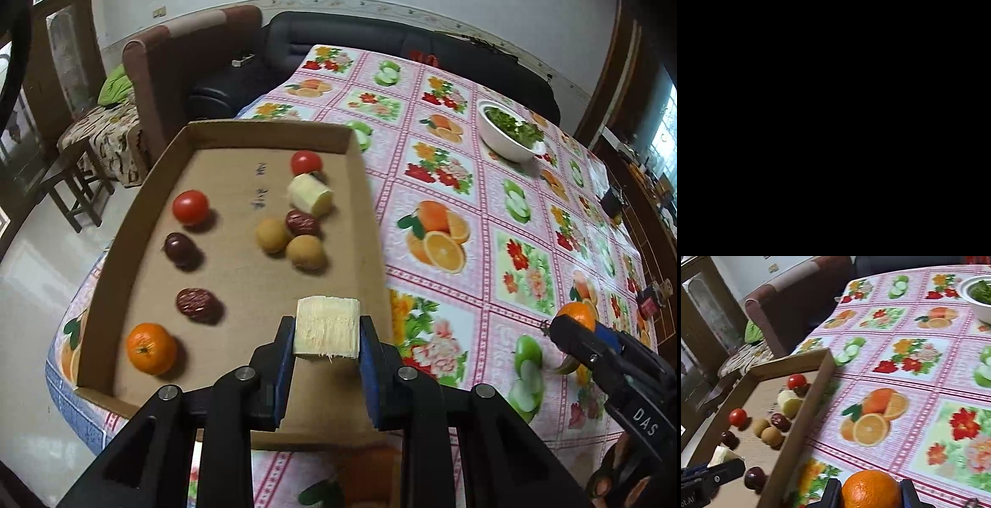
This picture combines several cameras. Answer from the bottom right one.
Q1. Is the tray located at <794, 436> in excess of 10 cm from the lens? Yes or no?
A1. yes

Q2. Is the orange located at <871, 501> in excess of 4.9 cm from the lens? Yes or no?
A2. yes

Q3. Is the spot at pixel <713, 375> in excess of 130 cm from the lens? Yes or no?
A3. yes

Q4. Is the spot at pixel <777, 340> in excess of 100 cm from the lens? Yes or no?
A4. yes

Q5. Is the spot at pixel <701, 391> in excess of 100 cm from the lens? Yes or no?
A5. yes

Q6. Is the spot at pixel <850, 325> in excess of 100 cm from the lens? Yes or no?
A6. no

